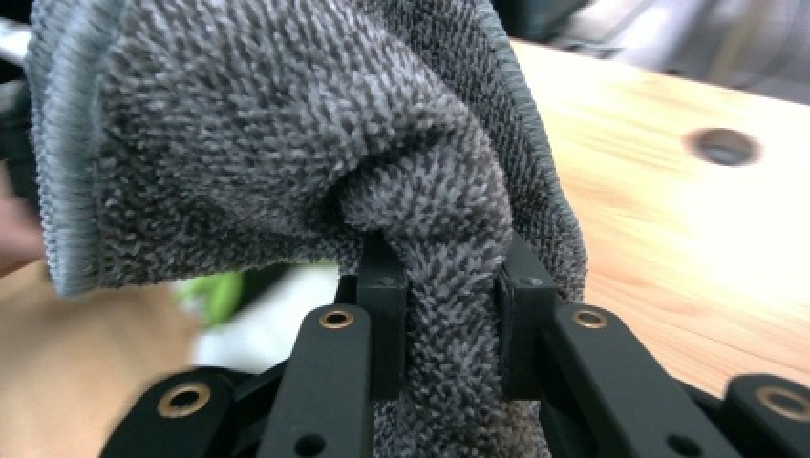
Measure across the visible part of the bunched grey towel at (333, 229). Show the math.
Actual size ≈ 12.1 cm
Opposite edges: (44, 229), (579, 229)
Size in pixels = 579 − 44 = 535 px
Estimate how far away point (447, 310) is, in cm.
8.0
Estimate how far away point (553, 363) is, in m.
0.069
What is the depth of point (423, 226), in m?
0.081
